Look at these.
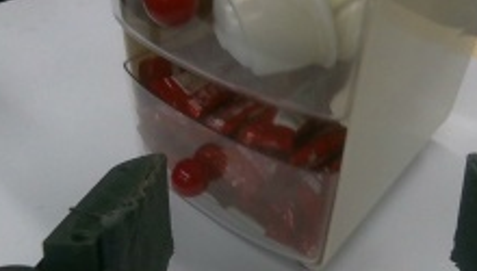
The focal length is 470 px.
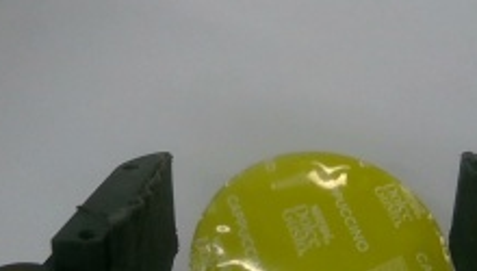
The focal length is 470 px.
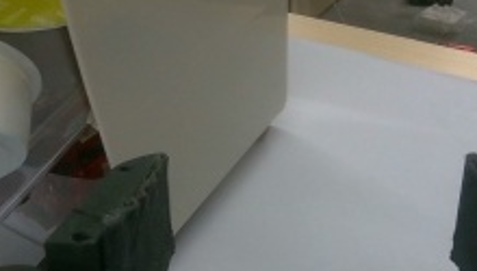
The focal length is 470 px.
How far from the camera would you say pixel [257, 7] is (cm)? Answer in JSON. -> {"estimate_cm": 24.4}
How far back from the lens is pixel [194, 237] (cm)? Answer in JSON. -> {"estimate_cm": 25.9}
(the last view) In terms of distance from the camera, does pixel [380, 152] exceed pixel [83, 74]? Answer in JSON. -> {"estimate": true}
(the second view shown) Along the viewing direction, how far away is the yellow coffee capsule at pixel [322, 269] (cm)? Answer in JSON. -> {"estimate_cm": 9.3}
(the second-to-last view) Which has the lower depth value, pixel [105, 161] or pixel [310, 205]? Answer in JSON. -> {"estimate": "pixel [310, 205]"}
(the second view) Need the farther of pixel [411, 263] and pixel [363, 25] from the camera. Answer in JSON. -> {"estimate": "pixel [363, 25]"}
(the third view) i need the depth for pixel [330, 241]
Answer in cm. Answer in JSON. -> {"estimate_cm": 25.1}
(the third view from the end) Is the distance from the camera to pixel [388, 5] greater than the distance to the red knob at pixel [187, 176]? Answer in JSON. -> {"estimate": false}
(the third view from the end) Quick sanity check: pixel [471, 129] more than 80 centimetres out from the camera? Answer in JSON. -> {"estimate": false}
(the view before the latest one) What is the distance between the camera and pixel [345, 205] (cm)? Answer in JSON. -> {"estimate_cm": 10.1}
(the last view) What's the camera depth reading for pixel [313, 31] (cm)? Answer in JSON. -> {"estimate_cm": 49.3}
